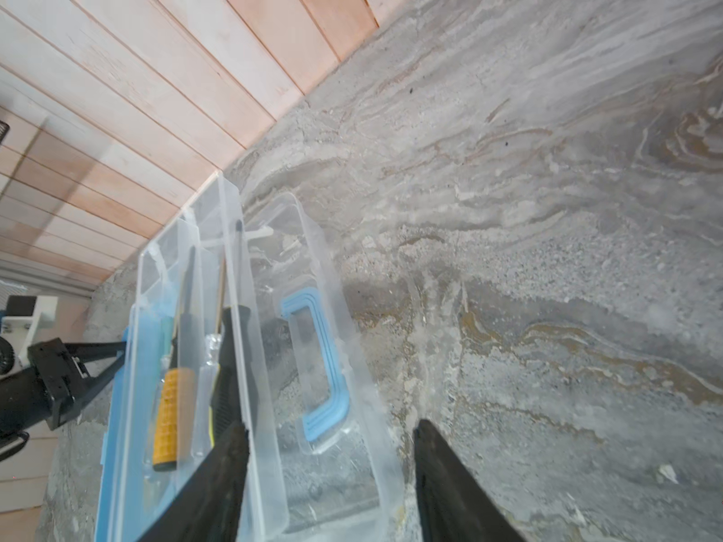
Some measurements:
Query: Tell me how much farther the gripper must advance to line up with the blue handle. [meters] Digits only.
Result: 0.118
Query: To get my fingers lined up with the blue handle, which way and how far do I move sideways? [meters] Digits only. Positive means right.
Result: 0.009
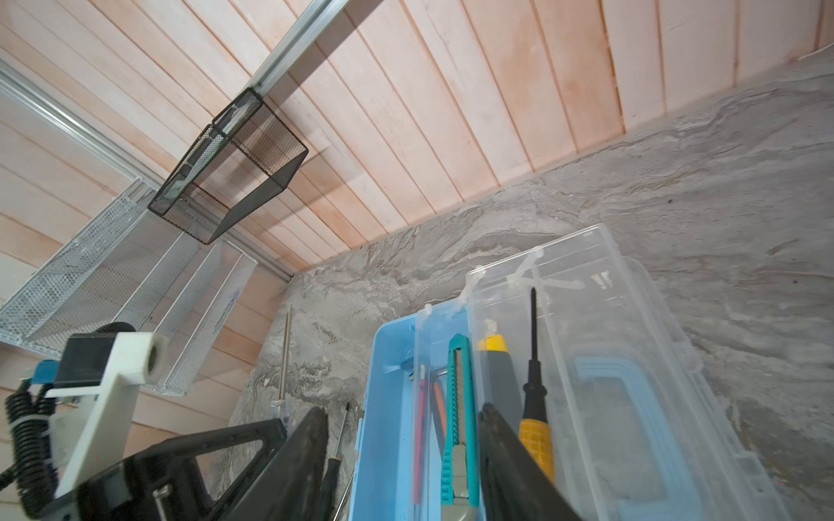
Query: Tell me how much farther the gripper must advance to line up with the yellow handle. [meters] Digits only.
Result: 0.062
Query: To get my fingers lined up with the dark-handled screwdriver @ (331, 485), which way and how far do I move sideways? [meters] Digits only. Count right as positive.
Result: -0.088
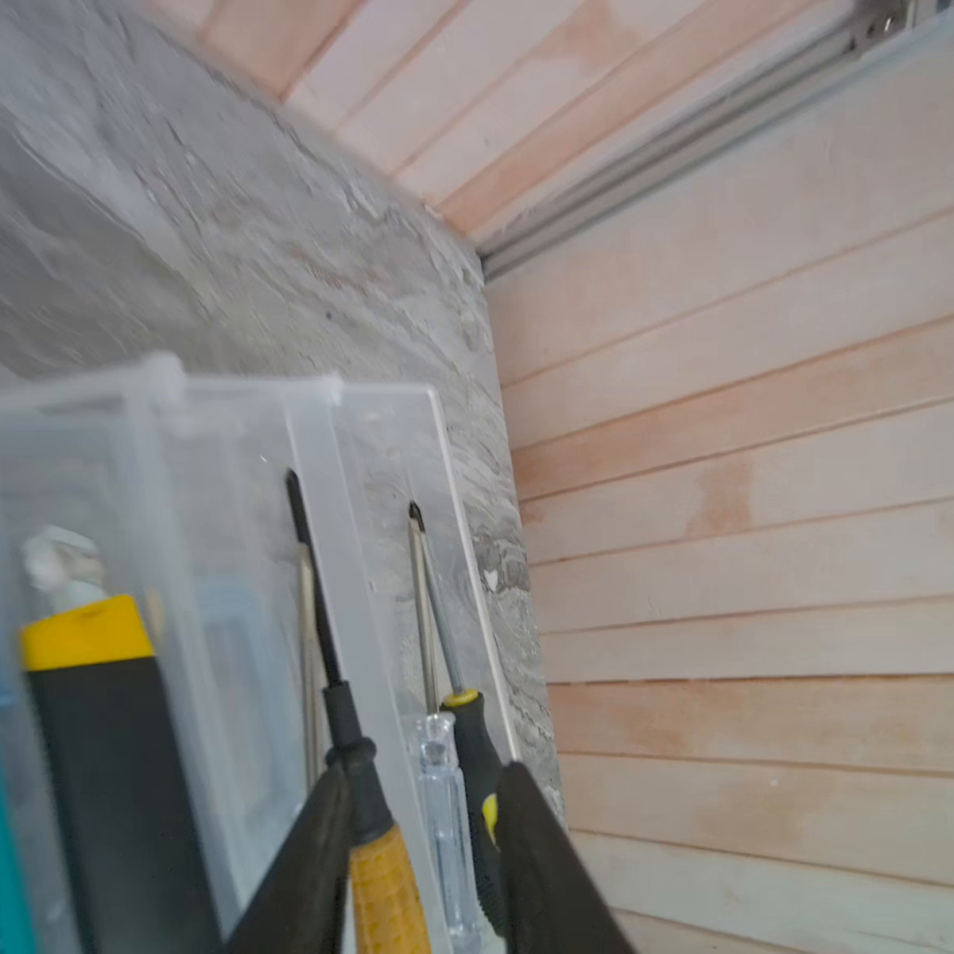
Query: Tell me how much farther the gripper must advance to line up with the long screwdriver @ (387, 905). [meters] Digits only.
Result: 0.027
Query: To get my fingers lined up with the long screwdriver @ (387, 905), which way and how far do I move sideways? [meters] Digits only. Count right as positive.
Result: -0.009
